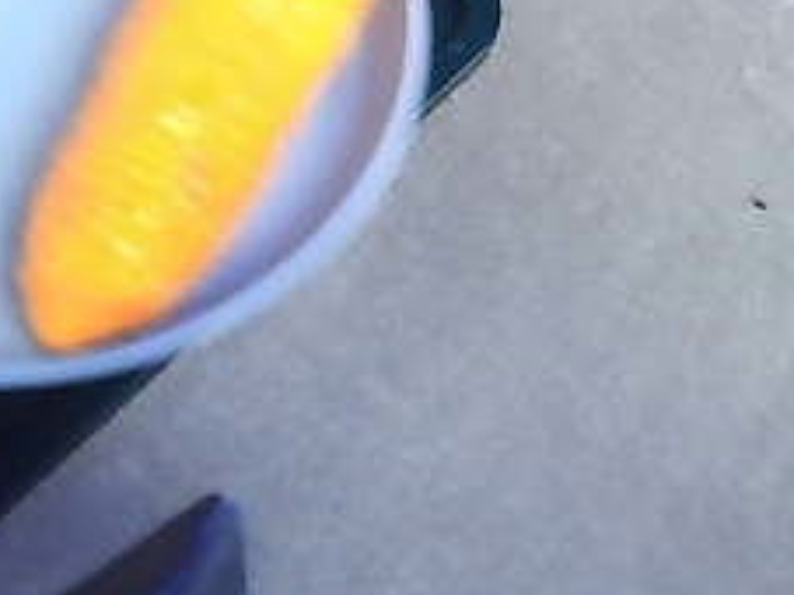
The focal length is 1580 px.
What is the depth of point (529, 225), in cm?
46.8
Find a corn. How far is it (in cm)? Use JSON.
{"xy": [246, 12], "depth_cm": 41.0}
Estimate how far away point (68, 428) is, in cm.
39.1
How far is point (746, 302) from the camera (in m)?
0.48
